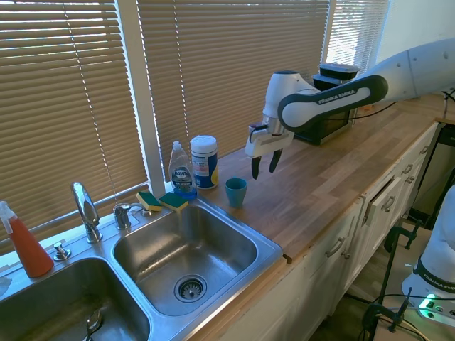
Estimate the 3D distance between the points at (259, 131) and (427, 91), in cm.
41.9
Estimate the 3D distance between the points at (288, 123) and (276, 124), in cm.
12.0
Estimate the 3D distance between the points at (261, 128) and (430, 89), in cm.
41.6
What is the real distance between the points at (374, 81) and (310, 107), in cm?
14.6
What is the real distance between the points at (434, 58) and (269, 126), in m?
0.417
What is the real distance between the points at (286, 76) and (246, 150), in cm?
24.1
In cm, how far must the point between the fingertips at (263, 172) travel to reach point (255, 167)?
6.9
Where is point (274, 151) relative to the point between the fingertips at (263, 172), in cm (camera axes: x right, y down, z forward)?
3.6, -7.3, -0.9
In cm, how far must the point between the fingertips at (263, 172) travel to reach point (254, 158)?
9.4
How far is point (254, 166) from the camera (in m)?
0.940
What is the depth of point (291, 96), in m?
0.725
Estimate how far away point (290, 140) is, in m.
0.973
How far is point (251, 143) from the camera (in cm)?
86.1
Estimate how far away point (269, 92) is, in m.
0.829
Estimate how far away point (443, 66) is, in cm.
58.8
